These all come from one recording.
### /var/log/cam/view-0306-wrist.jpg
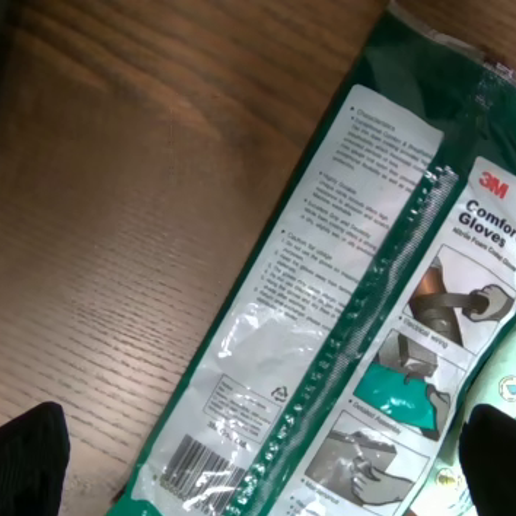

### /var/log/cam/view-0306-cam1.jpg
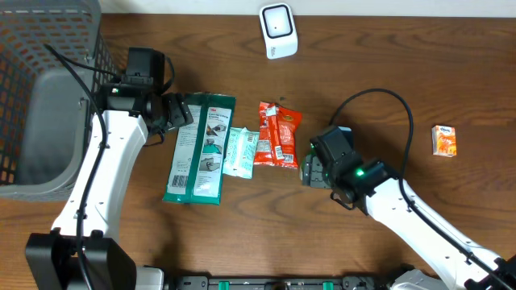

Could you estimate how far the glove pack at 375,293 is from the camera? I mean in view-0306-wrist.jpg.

It's about 23.0 cm away.

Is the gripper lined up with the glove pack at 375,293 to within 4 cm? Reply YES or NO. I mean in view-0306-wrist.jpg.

NO

